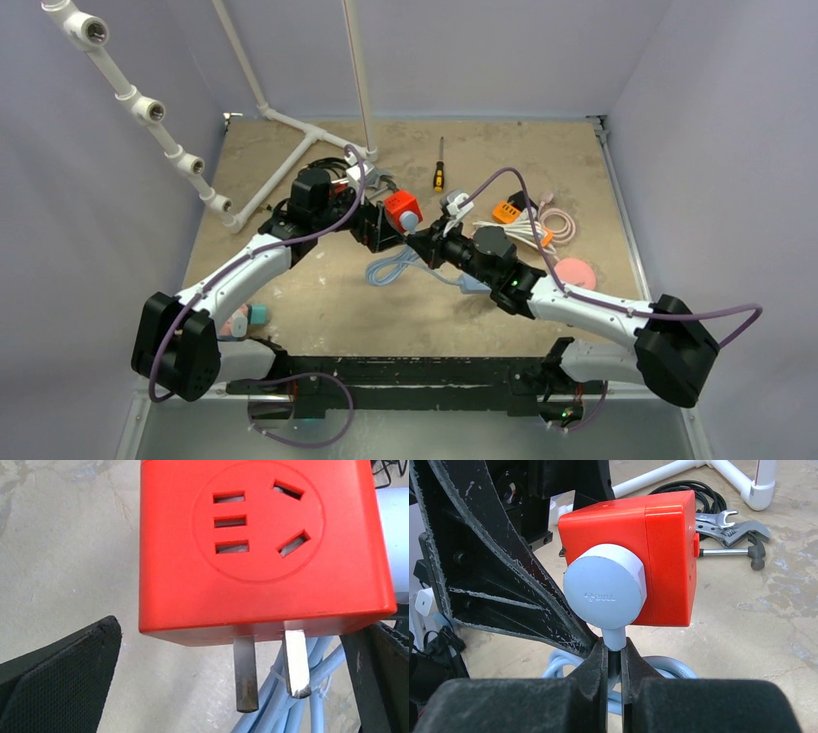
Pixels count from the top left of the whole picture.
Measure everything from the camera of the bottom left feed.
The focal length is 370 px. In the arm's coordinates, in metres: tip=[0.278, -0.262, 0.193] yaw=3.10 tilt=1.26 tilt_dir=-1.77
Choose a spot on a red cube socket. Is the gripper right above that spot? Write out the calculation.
Red cube socket: at (256, 521)
Spot straight below the gripper: (151, 663)
Gap right in the image ≈ -0.023 m (as if seen from straight overhead; perspective puts the point's pixel right of the landing spot)
Gap up in the image ≈ 0.007 m
Image right, in the arm's axes = (cos(yaw), sin(yaw)) = (cos(3.10), sin(3.10)) = (-0.999, 0.042)
Image up, in the arm's axes = (-sin(yaw), cos(yaw)) = (-0.042, -0.999)
Move = gap right * image right + gap up * image up = -0.023 * (-0.999, 0.042) + 0.007 * (-0.042, -0.999) = (0.023, -0.008) m
New position = tip + move = (0.278, -0.262) + (0.023, -0.008) = (0.301, -0.270) m
Distance to move = sqrt(0.023^2 + (-0.008)^2) = 0.024 m
Lined up (within 0.02 m)? 0.024 >= 0.02, so no
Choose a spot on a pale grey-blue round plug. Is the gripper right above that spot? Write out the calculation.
Pale grey-blue round plug: at (407, 546)
Spot straight below the gripper: (151, 663)
Gap right in the image ≈ 0.026 m
Gap up in the image ≈ 0.010 m
Image right, in the arm's axes = (cos(yaw), sin(yaw)) = (cos(3.10), sin(3.10)) = (-0.999, 0.042)
Image up, in the arm's axes = (-sin(yaw), cos(yaw)) = (-0.042, -0.999)
Move = gap right * image right + gap up * image up = 0.026 * (-0.999, 0.042) + 0.010 * (-0.042, -0.999) = (-0.026, -0.009) m
New position = tip + move = (0.278, -0.262) + (-0.026, -0.009) = (0.252, -0.271) m
Distance to move = sqrt((-0.026)^2 + (-0.009)^2) = 0.028 m
Lined up (within 0.02 m)? 0.028 >= 0.02, so no
